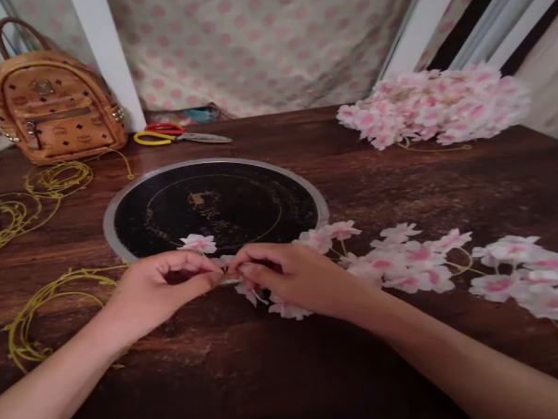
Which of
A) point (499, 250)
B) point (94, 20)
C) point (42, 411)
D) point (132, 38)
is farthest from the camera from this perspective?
point (132, 38)

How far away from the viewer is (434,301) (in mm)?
331

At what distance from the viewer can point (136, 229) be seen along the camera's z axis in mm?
364

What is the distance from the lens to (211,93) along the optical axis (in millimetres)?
721

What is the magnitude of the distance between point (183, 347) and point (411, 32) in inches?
33.30

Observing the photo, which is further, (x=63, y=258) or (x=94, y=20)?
(x=94, y=20)

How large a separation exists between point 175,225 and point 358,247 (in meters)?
0.24

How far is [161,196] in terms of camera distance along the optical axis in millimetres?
423

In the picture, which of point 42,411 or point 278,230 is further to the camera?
point 278,230

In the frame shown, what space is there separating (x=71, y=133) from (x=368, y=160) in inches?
19.85

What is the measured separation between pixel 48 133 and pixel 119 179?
0.16 metres

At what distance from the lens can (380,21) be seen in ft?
2.31

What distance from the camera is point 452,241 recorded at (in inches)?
13.42

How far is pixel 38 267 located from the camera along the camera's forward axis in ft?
0.96

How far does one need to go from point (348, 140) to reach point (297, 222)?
0.923 ft

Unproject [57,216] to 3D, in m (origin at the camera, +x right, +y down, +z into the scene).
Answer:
(-0.326, 0.012, 0.365)

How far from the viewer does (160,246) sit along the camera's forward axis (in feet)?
1.15

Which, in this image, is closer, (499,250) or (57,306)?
(57,306)

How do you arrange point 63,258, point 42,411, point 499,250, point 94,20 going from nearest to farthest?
point 42,411, point 63,258, point 499,250, point 94,20

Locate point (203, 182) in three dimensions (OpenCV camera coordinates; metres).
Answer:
(-0.123, -0.059, 0.461)

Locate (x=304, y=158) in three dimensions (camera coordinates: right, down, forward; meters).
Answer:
(0.038, -0.115, 0.539)

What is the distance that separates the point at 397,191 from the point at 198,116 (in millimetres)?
507

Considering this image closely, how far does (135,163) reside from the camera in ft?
1.62
